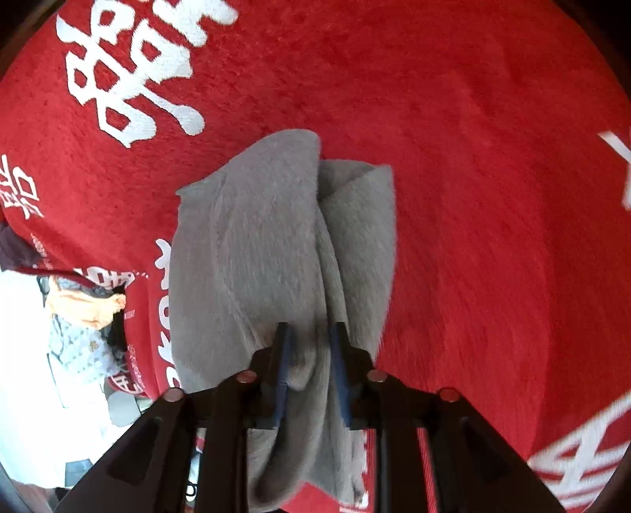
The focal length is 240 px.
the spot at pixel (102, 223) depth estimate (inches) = 12.0
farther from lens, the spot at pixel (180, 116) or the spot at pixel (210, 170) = spot at pixel (210, 170)
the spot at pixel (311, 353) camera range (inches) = 4.9
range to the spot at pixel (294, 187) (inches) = 5.1
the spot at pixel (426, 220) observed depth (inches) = 5.5
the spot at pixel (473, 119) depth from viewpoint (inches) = 4.6
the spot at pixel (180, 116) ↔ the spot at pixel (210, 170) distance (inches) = 3.5
